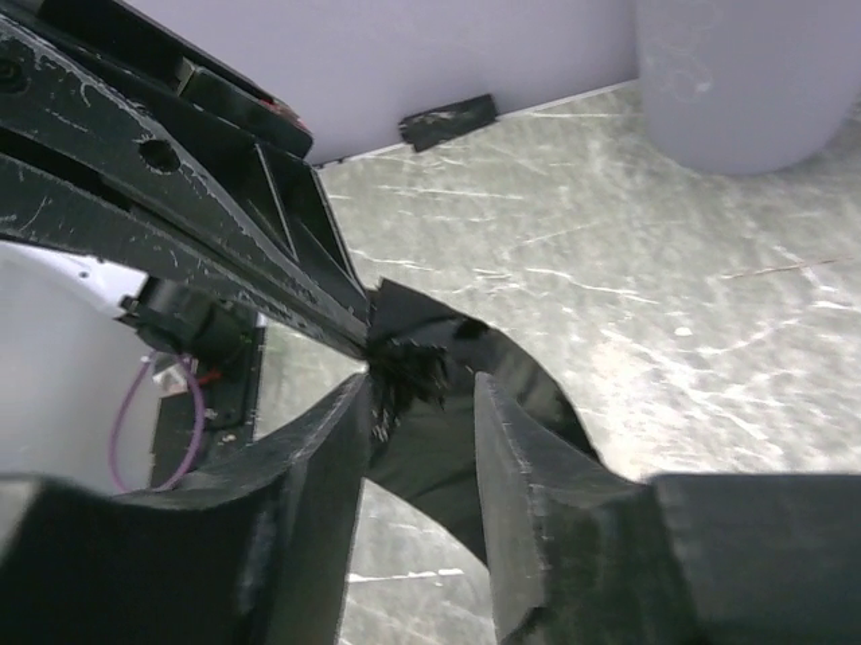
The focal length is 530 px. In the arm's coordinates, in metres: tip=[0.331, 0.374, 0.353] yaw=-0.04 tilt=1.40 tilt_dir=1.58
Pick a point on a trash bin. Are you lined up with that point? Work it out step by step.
Trash bin: pixel (751, 81)
Going straight down, the gripper lands at: (439, 407)
Offset right in the picture ≈ 0.210 m
Offset up in the picture ≈ 0.325 m
Picture right, in the arm's axes = (cos(yaw), sin(yaw)) = (cos(-0.04), sin(-0.04)) = (0.999, -0.040)
Picture up, in the arm's axes = (-sin(yaw), cos(yaw)) = (0.040, 0.999)
Move = offset right · picture right + offset up · picture up = 0.210 · (0.999, -0.040) + 0.325 · (0.040, 0.999) = (0.223, 0.316) m
Target = tip + move = (0.331, 0.374) + (0.223, 0.316) = (0.554, 0.690) m
Distance to move = √(0.223² + 0.316²) = 0.387 m
Lined up (within 0.02 m)? 0.387 ≥ 0.02, so no
